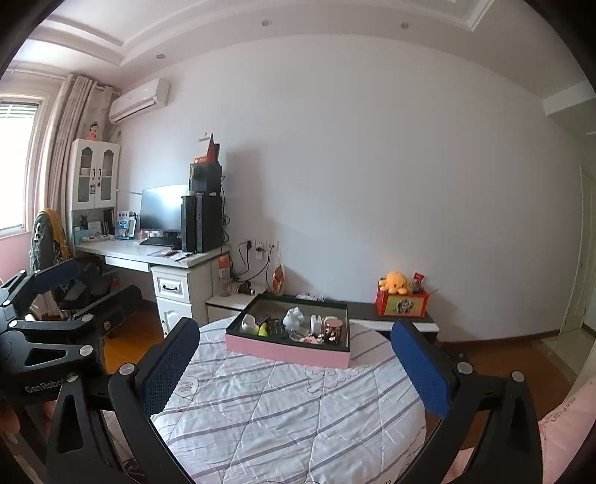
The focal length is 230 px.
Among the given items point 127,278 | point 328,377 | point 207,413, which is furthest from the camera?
point 127,278

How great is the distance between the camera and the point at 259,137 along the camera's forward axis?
1504 mm

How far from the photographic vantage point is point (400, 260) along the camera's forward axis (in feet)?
4.841

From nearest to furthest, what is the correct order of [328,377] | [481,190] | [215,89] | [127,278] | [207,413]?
[207,413] < [328,377] < [481,190] < [215,89] < [127,278]

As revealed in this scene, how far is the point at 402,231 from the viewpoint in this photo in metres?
1.441

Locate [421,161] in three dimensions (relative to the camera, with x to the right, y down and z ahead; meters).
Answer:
(0.892, -0.655, 1.330)

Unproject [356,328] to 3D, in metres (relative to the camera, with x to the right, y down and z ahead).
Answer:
(0.180, 0.209, 0.612)

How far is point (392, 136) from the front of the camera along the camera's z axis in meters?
1.337

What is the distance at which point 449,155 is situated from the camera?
1271mm

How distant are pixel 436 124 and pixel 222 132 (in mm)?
1628

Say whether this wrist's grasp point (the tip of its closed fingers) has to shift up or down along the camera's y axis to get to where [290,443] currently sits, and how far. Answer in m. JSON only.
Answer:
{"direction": "down", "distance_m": 0.242}

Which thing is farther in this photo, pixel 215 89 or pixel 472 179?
pixel 215 89

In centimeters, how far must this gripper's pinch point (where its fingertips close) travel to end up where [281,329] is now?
44.1

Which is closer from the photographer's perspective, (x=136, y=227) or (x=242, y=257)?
(x=242, y=257)

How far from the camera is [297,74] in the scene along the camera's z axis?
53.59 inches

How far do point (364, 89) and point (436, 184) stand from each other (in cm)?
85.9

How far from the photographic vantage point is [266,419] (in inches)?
11.97

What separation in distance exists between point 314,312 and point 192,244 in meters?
1.014

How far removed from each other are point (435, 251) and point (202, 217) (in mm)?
1589

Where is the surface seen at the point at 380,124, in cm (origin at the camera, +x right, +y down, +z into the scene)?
(61.0, -91.6, 133.6)

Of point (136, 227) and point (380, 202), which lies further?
point (136, 227)

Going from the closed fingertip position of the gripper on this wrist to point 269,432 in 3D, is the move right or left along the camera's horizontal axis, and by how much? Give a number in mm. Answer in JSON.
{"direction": "left", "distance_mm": 38}

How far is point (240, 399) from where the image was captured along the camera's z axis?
343mm

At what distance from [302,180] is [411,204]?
2.521 ft

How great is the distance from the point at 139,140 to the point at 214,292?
5.702 feet

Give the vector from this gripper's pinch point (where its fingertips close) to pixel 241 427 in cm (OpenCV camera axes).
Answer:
(-8.2, 23.4, 15.0)

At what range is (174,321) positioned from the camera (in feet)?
4.160
